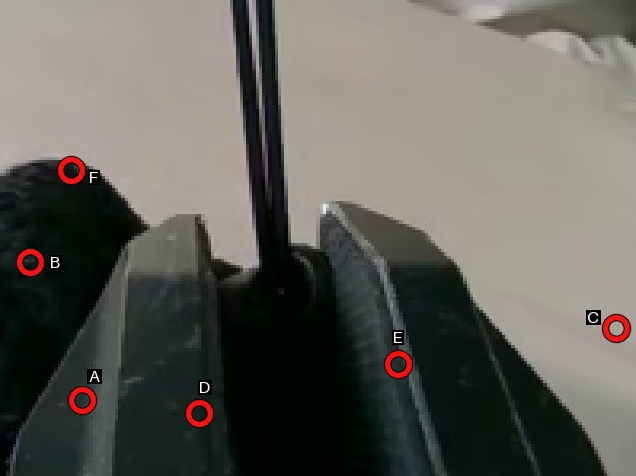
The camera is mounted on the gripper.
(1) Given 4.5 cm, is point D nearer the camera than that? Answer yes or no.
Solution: No
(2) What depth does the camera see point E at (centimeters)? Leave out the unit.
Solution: 7.0
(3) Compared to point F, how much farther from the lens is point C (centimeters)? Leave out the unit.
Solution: 25.5
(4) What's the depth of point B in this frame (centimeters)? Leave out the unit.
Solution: 9.8
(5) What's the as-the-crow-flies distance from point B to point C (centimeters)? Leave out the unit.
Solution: 30.1
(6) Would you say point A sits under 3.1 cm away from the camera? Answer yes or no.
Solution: No
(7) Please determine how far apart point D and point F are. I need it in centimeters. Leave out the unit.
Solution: 5.1
